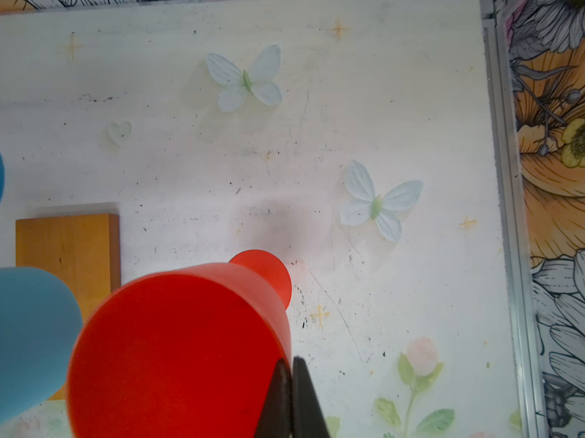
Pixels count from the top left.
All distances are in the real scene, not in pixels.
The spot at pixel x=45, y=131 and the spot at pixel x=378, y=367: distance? 21.4 inches
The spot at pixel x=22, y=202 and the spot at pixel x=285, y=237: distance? 14.2 inches
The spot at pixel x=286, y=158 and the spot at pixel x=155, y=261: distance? 8.6 inches
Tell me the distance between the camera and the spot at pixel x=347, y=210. 13.1 inches
